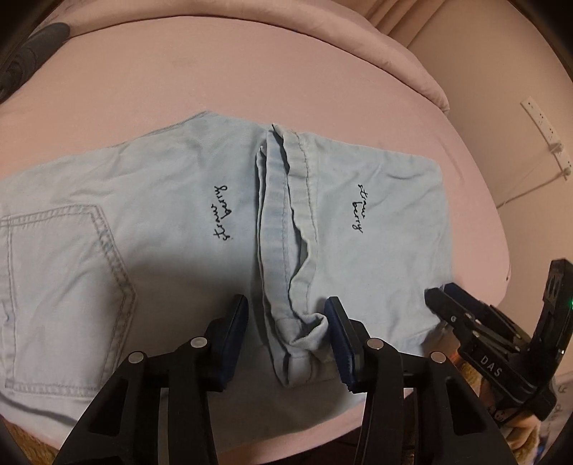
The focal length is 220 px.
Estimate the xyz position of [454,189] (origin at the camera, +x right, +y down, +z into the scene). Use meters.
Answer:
(0.317, -0.098, 0.314)

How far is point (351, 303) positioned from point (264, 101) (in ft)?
0.677

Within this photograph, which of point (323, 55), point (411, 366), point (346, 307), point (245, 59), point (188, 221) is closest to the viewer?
point (411, 366)

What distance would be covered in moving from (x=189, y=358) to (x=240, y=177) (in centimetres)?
11.3

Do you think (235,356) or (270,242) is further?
(270,242)

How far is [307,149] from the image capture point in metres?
0.159

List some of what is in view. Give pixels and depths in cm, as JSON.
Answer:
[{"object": "bunched hem", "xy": [287, 250], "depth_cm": 12.8}, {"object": "light blue pants", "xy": [172, 229], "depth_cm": 11.3}, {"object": "pink bed", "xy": [287, 71], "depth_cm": 24.0}]

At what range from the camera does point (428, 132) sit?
1.195 feet

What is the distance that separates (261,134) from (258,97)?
0.262ft

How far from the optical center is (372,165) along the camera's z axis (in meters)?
0.188

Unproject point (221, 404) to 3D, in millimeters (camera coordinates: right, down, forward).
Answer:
(-33, 87, 94)

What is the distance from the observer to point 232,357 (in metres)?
0.078

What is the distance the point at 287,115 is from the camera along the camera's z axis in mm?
200

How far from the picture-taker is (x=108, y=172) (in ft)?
0.342

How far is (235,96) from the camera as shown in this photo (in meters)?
0.186

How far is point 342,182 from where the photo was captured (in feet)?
0.554

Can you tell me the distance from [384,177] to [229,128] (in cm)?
14.5

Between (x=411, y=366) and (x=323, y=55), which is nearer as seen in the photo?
(x=411, y=366)
